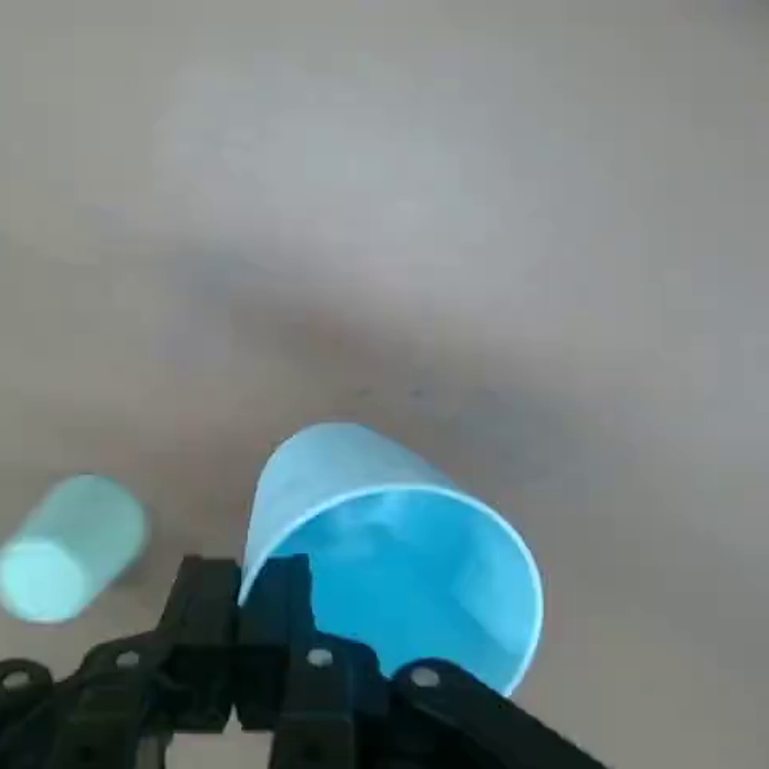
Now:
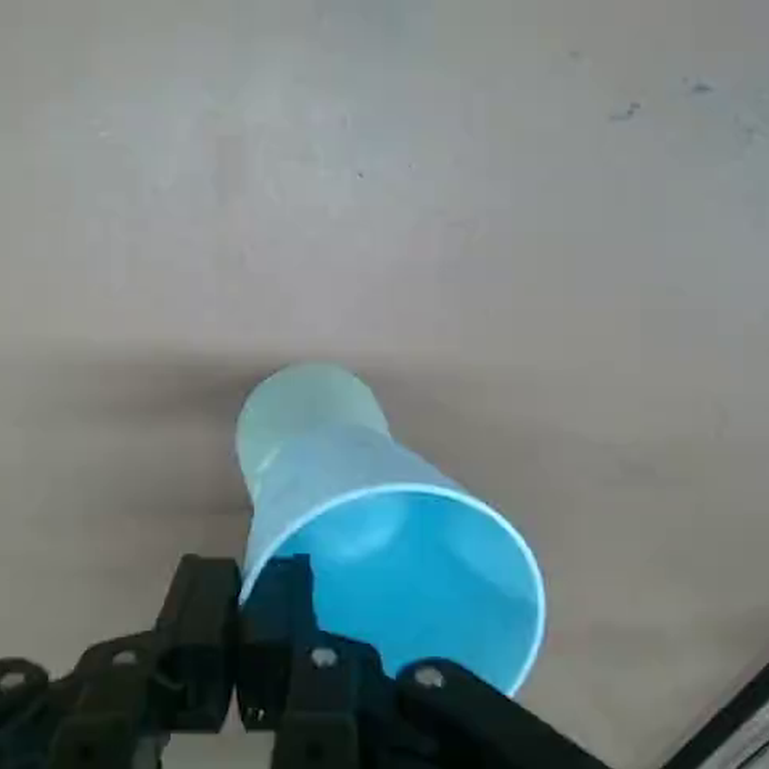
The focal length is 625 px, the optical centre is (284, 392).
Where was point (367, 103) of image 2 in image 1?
[184, 329]
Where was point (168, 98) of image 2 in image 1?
[56, 284]
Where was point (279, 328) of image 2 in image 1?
[91, 450]
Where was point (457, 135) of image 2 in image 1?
[240, 368]
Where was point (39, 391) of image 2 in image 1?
out of view
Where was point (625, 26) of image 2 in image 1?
[373, 335]
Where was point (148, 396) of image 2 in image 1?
out of view
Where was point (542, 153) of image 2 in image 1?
[296, 398]
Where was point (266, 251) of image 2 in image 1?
[95, 399]
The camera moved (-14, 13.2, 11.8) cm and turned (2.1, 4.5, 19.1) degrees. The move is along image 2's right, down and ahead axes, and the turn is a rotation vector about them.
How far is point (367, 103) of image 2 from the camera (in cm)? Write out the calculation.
Same point in image 1: (184, 329)
Lens distortion: small
Corrected for the turn = (184, 329) rotated by (-2.1, -4.5, -19.1) degrees = (122, 396)
Disparity in y = 396 - 103 = 293 px
Pixels from centre = 396 - 392 = 4 px
Depth = (focal length · move down - pixels from centre · move ahead) / disparity = (625 · 13.2 - 4 · 11.8) / 293 = (8250 - 47.2) / 293 = 8202.8 / 293 = 28.0 cm
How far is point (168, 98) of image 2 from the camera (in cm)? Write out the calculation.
Same point in image 1: (56, 284)
Lens distortion: small
Corrected for the turn = (56, 284) rotated by (-2.1, -4.5, -19.1) degrees = (-20, 395)
Disparity in y = 395 - 98 = 297 px
Pixels from centre = 395 - 392 = 3 px
Depth = (focal length · move down - pixels from centre · move ahead) / disparity = (625 · 13.2 - 3 · 11.8) / 297 = (8250 - 35.4) / 297 = 8214.6 / 297 = 27.7 cm
